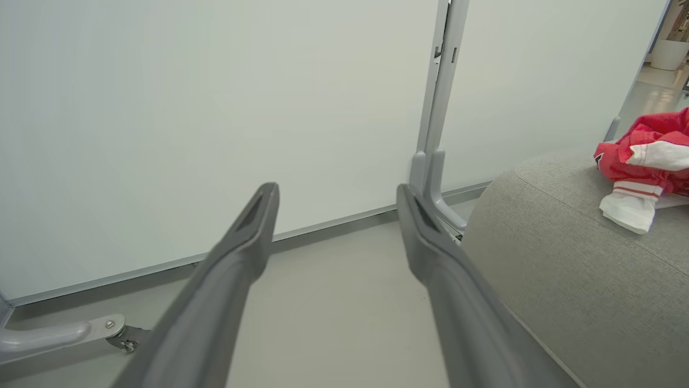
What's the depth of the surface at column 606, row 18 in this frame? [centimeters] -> 86.9 centimeters.
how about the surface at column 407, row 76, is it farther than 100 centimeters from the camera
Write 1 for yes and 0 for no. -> 0
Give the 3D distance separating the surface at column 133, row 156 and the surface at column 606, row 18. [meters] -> 1.330 meters.
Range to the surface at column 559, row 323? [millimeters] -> 452 millimeters.
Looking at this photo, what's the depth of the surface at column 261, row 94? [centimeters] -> 54.7 centimeters.
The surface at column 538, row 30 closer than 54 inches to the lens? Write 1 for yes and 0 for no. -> 1
